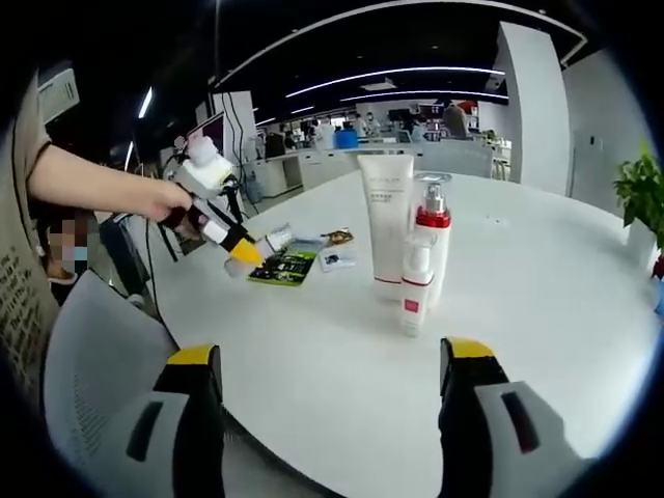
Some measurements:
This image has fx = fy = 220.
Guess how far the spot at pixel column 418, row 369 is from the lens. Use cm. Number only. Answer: 18.5
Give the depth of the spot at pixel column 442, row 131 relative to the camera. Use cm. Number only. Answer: 337.1
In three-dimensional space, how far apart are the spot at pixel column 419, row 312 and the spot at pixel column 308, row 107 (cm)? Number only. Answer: 575.5
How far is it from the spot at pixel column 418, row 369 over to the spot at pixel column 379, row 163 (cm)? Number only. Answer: 21.8
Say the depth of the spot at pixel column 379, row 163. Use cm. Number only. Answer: 21.3
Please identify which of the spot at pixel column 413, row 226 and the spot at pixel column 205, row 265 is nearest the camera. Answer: spot at pixel column 413, row 226
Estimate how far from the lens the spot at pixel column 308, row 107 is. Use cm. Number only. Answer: 464.8
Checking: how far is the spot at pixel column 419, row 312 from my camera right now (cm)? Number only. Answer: 20.3
